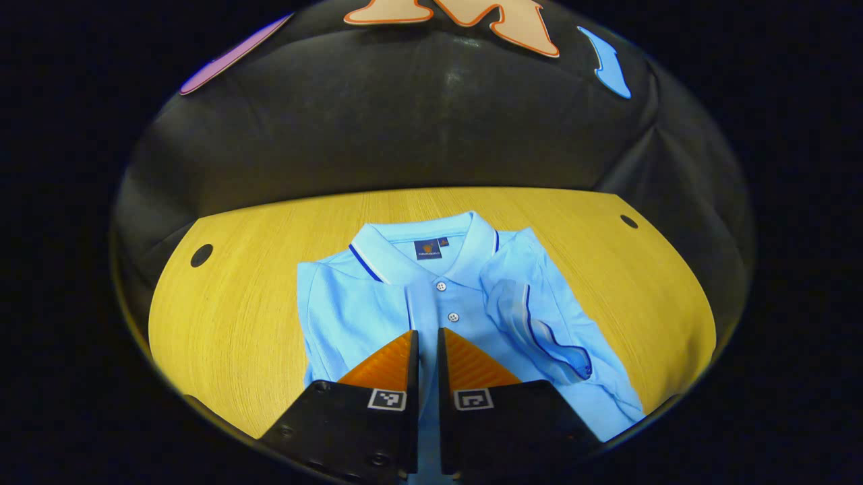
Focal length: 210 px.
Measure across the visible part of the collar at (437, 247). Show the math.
True span ≈ 16.1 cm
Edges: (351, 243), (495, 251)
Span in the image = √((495 − 351)² + (251 − 243)²) = 144 px
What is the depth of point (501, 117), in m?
0.25
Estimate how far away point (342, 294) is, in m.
0.18
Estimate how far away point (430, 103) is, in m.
0.22
